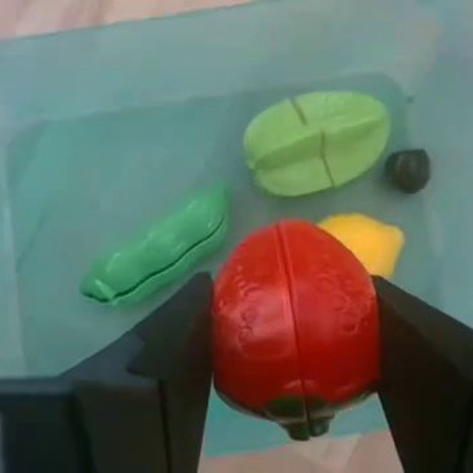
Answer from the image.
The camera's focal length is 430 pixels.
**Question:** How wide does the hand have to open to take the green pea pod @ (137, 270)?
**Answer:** ~27 mm

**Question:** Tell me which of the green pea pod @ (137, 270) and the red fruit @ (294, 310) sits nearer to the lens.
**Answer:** The red fruit

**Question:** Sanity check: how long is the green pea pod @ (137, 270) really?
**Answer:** ~78 mm

